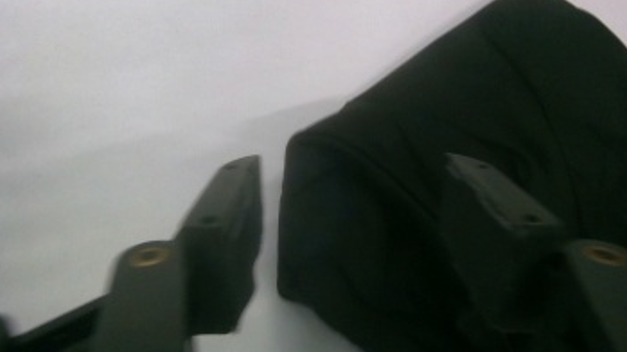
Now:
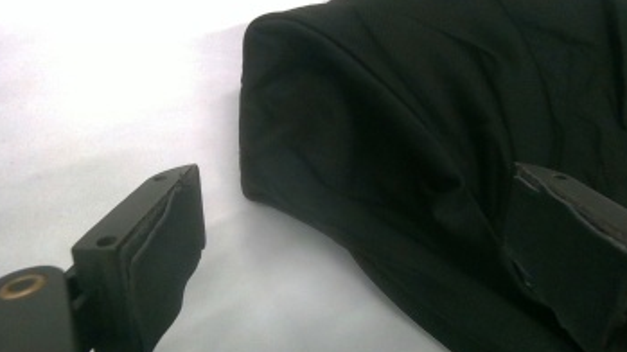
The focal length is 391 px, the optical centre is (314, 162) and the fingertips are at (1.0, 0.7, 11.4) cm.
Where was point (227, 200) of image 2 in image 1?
[263, 294]
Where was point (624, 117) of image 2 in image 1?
out of view
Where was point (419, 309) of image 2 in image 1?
out of view
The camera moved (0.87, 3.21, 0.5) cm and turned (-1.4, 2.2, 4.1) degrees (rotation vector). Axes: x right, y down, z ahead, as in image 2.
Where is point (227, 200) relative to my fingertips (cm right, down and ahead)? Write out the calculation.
Same point in image 1: (263, 294)
Lens distortion: small
Corrected for the turn = (263, 294) rotated by (1.4, -2.2, -4.1) degrees = (257, 288)
Parallax in y = 288 - 200 = 88 px
Pixels from centre = 288 - 162 = 126 px
Depth = (focal length * move down - pixels from centre * move ahead) / parallax = (391 * 3.21 - 126 * 0.5) / 88 = (1255.11 - 63) / 88 = 1192.11 / 88 = 13.5 cm
Right of the camera = (x - centre x) * depth / focal length = (227 - 314) * 13.5 / 391 = -3.0 cm
Down from the camera = (y - centre y) * depth / focal length = (200 - 162) * 13.5 / 391 = 1.3 cm
From the fingertips = (right, down, depth) - fingertips = (-3.0, 1.3, 13.5) - (1.0, 0.7, 11.4) = (-4.0, 0.6, 2.1) cm
Would the fingertips close on that exact spot? no
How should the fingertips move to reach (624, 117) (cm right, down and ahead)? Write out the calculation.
Same point in image 1: out of view, so can't triangulate
Depth by eye: about 20.2 cm
Right of the camera: about 16.2 cm
Down from the camera: about -2.3 cm
From the fingertips = (right, down, depth) - fingertips = (16.2, -2.3, 20.2) - (1.0, 0.7, 11.4) = (15.2, -3.0, 8.8) cm
Would the fingertips close on that exact spot? no
